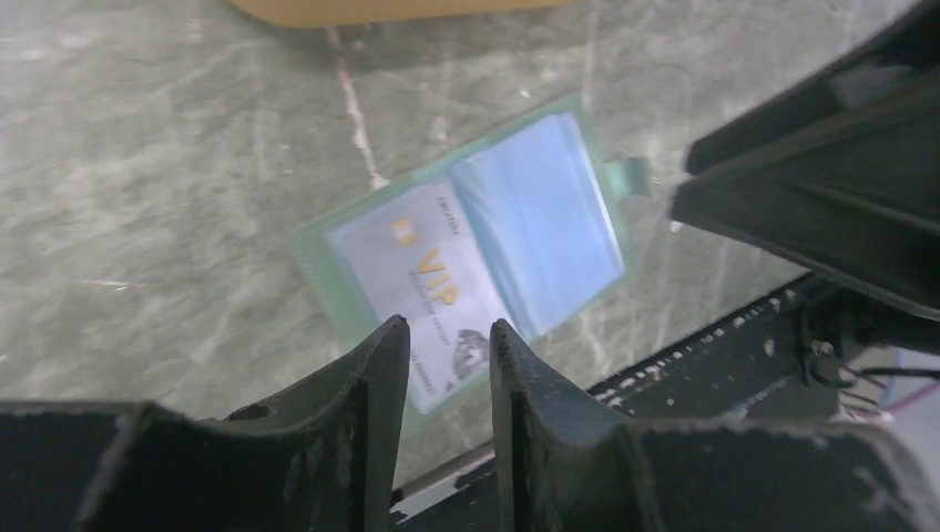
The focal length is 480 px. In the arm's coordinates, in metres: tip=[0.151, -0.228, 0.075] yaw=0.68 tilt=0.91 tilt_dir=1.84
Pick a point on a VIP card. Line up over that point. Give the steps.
VIP card: pixel (417, 282)
Where the gripper would land: (389, 299)
Gap right in the picture: about 0.013 m
Gap up in the picture: about 0.008 m
Picture right, in the arm's axes = (cos(yaw), sin(yaw)) = (cos(0.68), sin(0.68)) = (0.778, 0.629)
Picture up, in the arm's axes = (-sin(yaw), cos(yaw)) = (-0.629, 0.778)
Move = gap right * picture right + gap up * picture up = 0.013 * (0.778, 0.629) + 0.008 * (-0.629, 0.778) = (0.005, 0.014) m
Target = tip + move = (0.151, -0.228) + (0.005, 0.014) = (0.156, -0.214) m
Length of the move = sqrt(0.005^2 + 0.014^2) = 0.015 m
Lined up before moving (within 0.02 m)? 0.015 < 0.02, so yes
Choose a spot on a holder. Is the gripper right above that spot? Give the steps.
Holder: pixel (555, 222)
Where the gripper would land: (389, 299)
Gap right in the picture: about 0.080 m
Gap up in the picture: about 0.035 m
Picture right, in the arm's axes = (cos(yaw), sin(yaw)) = (cos(0.68), sin(0.68)) = (0.778, 0.629)
Picture up, in the arm's axes = (-sin(yaw), cos(yaw)) = (-0.629, 0.778)
Move = gap right * picture right + gap up * picture up = 0.080 * (0.778, 0.629) + 0.035 * (-0.629, 0.778) = (0.040, 0.078) m
Target = tip + move = (0.151, -0.228) + (0.040, 0.078) = (0.191, -0.150) m
Length of the move = sqrt(0.040^2 + 0.078^2) = 0.088 m
Lined up (within 0.02 m)? 0.088 >= 0.02, so no
